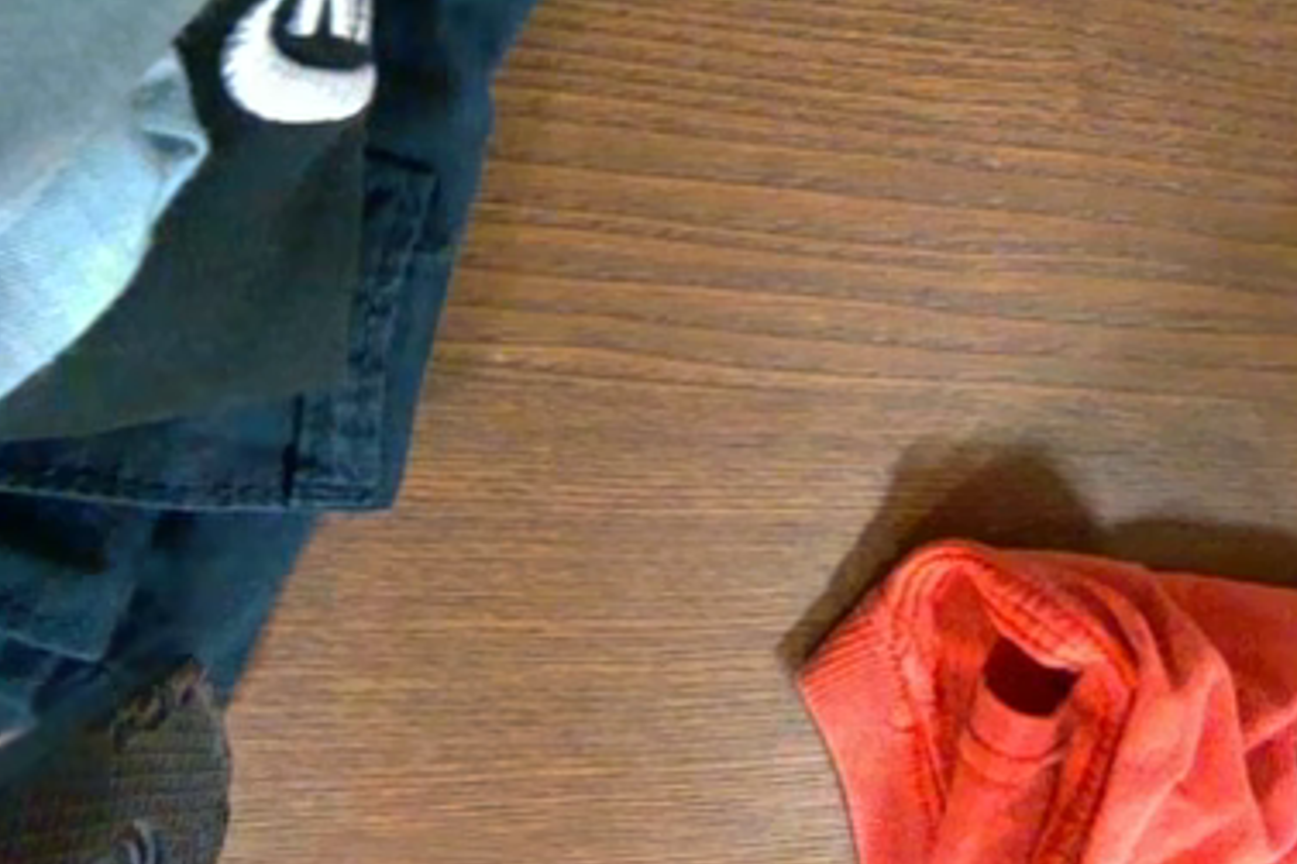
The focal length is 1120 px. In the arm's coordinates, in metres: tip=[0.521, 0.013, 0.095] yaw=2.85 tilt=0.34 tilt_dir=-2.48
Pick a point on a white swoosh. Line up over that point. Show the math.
White swoosh: pixel (283, 91)
Going straight down, the gripper lands at: (651, 405)
Error right in the image ≈ -0.046 m
Error up in the image ≈ 0.052 m
Image right, in the arm's axes = (cos(yaw), sin(yaw)) = (cos(2.85), sin(2.85)) = (-0.958, 0.287)
Image up, in the arm's axes = (-sin(yaw), cos(yaw)) = (-0.287, -0.958)
Move = error right × image right + error up × image up = -0.046 × (-0.958, 0.287) + 0.052 × (-0.287, -0.958) = (0.029, -0.063) m
New position = tip + move = (0.521, 0.013) + (0.029, -0.063) = (0.550, -0.050) m
Length of the move = √(0.029² + (-0.063)²) = 0.069 m
Already lined up (within 0.02 m)? 0.069 ≥ 0.02, so no
